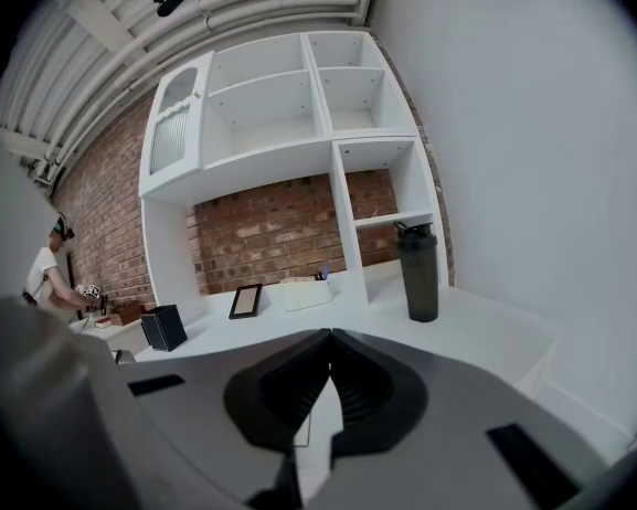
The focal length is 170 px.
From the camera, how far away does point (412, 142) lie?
426 mm

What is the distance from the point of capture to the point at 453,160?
56.5 centimetres

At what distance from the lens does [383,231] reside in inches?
28.89

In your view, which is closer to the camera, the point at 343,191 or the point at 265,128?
the point at 343,191

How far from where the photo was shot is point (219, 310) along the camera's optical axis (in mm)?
682

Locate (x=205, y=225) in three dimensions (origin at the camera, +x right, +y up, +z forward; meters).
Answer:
(-0.556, 0.139, 0.738)

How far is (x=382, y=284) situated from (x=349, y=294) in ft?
0.44

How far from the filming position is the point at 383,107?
499 millimetres

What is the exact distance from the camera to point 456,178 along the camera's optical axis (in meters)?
0.58

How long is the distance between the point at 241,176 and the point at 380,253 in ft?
2.17

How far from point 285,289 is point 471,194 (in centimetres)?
85.2

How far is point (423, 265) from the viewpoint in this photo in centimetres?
30.0

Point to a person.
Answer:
(52, 269)

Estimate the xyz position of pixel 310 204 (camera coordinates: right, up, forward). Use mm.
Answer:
(-36, 225, 727)

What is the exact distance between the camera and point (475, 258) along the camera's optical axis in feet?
1.89

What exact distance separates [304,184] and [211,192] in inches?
15.68

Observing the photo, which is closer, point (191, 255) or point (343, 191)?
point (343, 191)
